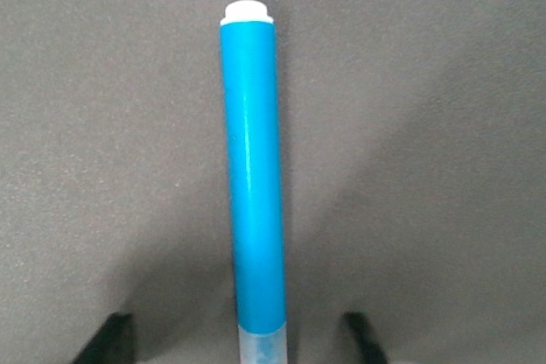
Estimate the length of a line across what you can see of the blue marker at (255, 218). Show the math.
Actual size: about 1.5 cm
Edge pixels: (232, 219), (281, 217)
Size in the image = sqrt((281 - 232)^2 + (219 - 217)^2) = 49 px
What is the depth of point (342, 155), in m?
0.142
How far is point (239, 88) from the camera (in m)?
0.126
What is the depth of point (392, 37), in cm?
13.6
